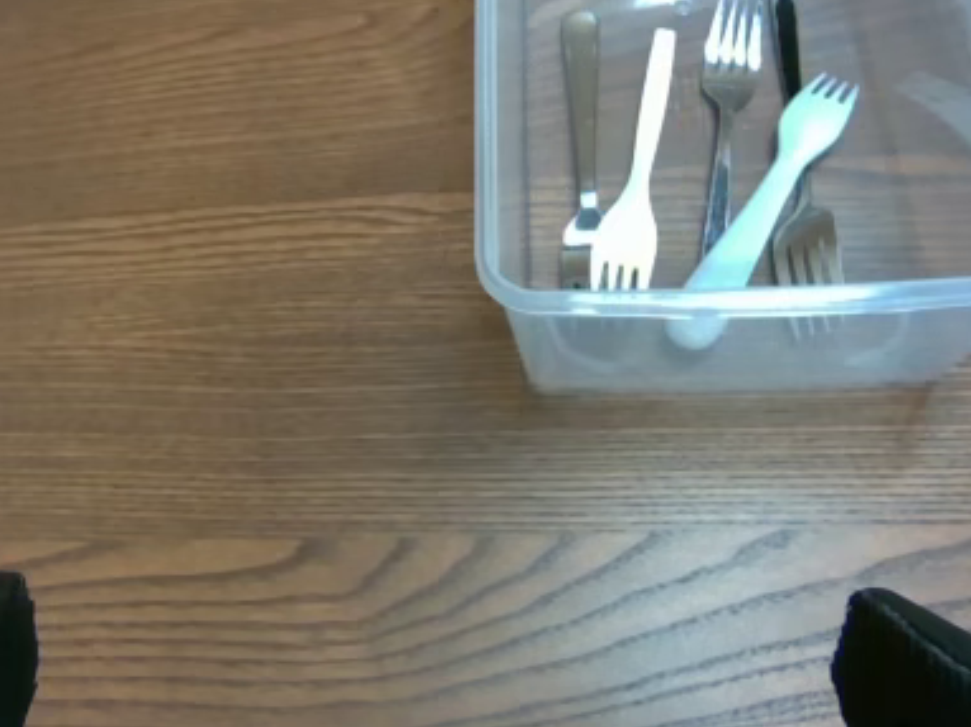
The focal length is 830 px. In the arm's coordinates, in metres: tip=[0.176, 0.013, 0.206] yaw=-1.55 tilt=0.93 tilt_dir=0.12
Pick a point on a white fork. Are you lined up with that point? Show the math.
White fork: pixel (627, 234)
Spot straight below the gripper: (518, 698)
Error right in the picture ~ 0.053 m
Error up in the picture ~ 0.184 m
Picture right, in the arm's axes = (cos(yaw), sin(yaw)) = (cos(-1.55), sin(-1.55)) = (0.021, -1.000)
Picture up, in the arm's axes = (-sin(yaw), cos(yaw)) = (1.000, 0.021)
Move = error right * picture right + error up * picture up = 0.053 * (0.021, -1.000) + 0.184 * (1.000, 0.021) = (0.185, -0.049) m
New position = tip + move = (0.176, 0.013) + (0.185, -0.049) = (0.361, -0.036) m
Distance to move = sqrt(0.185**2 + (-0.049)**2) = 0.191 m
Lined up (within 0.02 m)? 0.191 >= 0.02, so no
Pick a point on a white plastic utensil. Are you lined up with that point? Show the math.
White plastic utensil: pixel (820, 110)
Spot straight below the gripper: (518, 698)
Error right in the picture ~ 0.141 m
Error up in the picture ~ 0.236 m
Picture right, in the arm's axes = (cos(yaw), sin(yaw)) = (cos(-1.55), sin(-1.55)) = (0.021, -1.000)
Picture up, in the arm's axes = (-sin(yaw), cos(yaw)) = (1.000, 0.021)
Move = error right * picture right + error up * picture up = 0.141 * (0.021, -1.000) + 0.236 * (1.000, 0.021) = (0.239, -0.136) m
New position = tip + move = (0.176, 0.013) + (0.239, -0.136) = (0.415, -0.123) m
Distance to move = sqrt(0.239**2 + (-0.136)**2) = 0.275 m
Lined up (within 0.02 m)? 0.275 >= 0.02, so no
